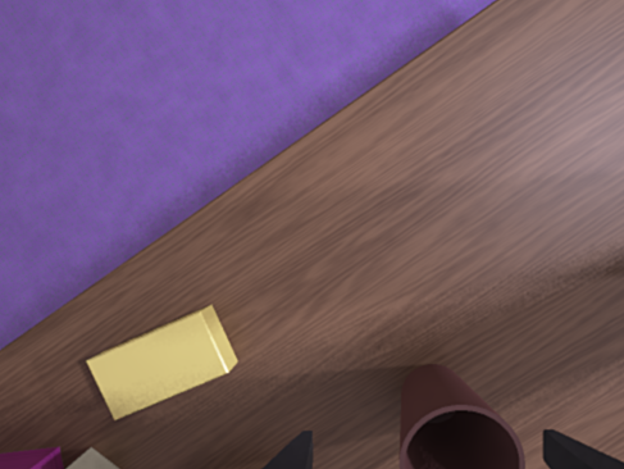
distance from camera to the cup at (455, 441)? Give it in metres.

0.328 metres.

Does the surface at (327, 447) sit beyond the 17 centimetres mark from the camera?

Yes.

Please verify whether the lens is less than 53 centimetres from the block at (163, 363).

Yes.

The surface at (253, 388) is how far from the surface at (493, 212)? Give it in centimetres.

About 23.7 centimetres apart.

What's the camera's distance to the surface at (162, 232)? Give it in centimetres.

About 136.1 centimetres.

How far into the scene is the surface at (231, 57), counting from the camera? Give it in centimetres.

Estimated at 132.0 centimetres.

